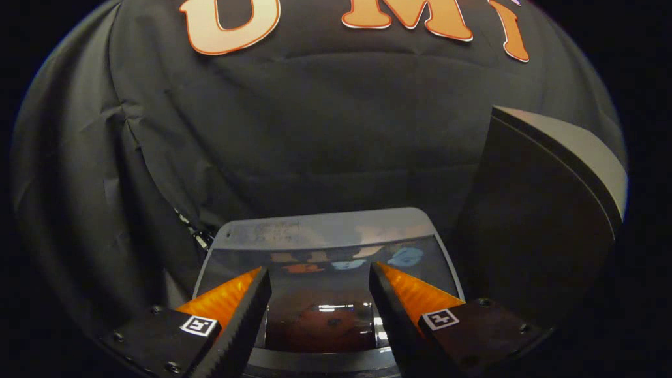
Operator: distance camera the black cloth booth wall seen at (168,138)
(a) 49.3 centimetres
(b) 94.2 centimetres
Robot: a
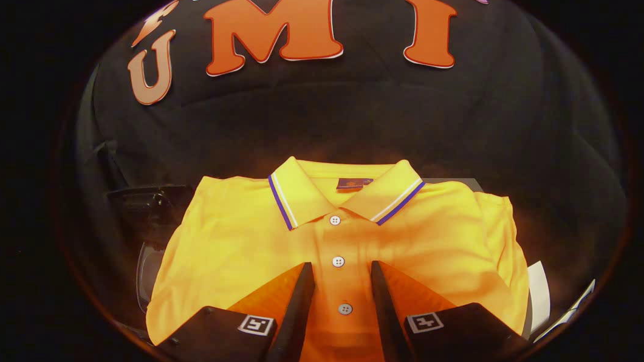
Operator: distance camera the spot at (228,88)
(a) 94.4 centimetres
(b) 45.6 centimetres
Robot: b
